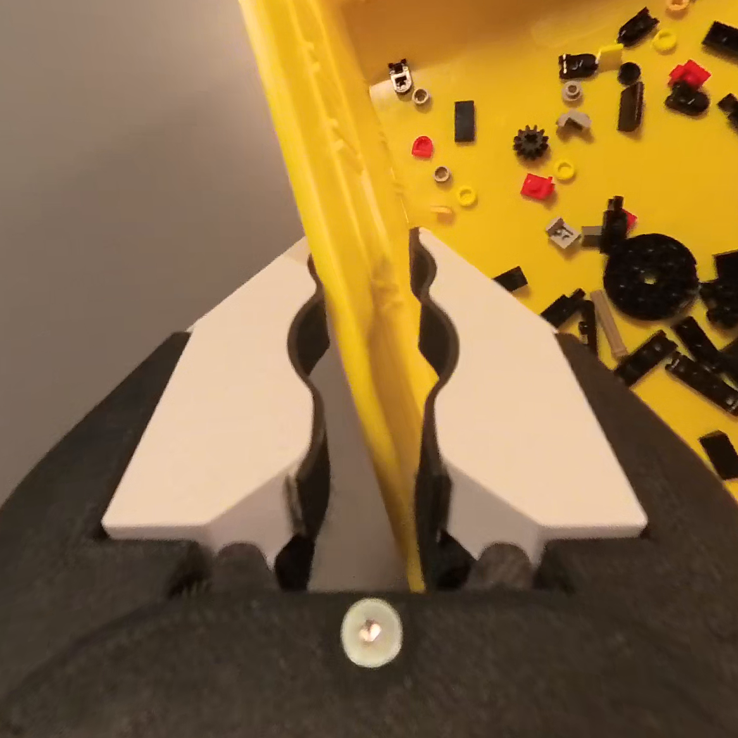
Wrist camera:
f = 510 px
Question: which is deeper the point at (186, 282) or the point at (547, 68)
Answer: the point at (186, 282)

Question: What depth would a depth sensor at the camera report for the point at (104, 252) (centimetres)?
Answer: 23.2cm

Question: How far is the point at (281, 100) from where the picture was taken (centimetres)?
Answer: 11.1cm

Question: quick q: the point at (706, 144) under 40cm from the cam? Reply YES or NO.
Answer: YES

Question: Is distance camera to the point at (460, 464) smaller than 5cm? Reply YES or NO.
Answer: NO

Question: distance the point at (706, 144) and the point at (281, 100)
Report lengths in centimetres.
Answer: 15.8cm

